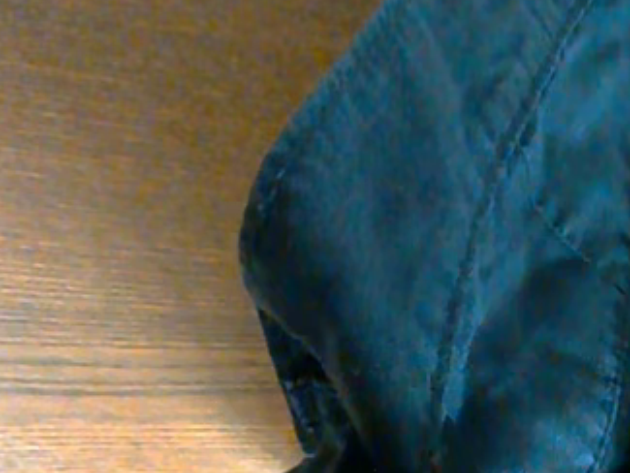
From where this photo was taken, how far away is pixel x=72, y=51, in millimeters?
227 mm
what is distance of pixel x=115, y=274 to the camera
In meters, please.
0.246 m
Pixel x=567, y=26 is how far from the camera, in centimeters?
24.4 cm
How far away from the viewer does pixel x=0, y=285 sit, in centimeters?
24.0 cm
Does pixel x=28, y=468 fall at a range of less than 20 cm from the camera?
no
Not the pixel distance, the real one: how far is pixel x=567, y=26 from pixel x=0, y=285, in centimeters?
23.6 cm
